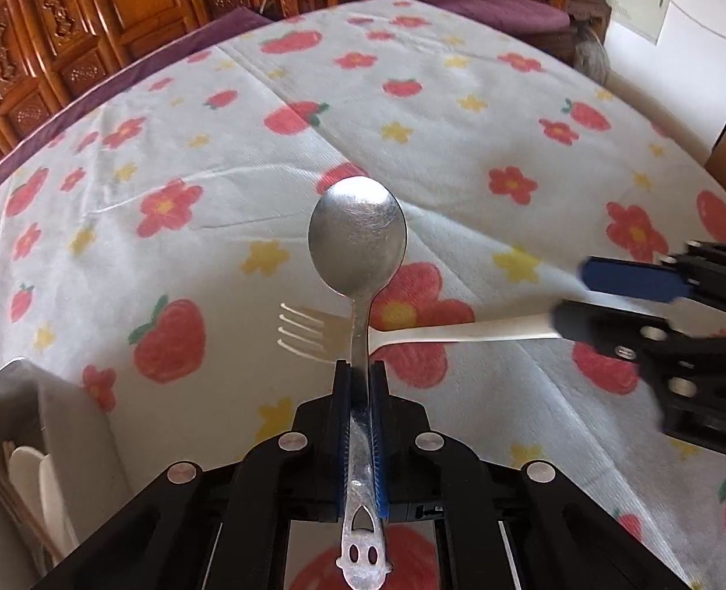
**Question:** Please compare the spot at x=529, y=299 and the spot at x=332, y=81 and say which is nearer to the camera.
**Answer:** The spot at x=529, y=299

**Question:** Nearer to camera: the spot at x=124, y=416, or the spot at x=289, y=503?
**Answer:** The spot at x=289, y=503

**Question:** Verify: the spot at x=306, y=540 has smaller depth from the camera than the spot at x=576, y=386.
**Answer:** Yes

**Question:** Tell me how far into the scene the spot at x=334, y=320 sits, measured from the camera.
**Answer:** Approx. 6.9 inches

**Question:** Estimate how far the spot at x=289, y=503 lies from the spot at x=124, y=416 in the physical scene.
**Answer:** Approx. 5.6 inches

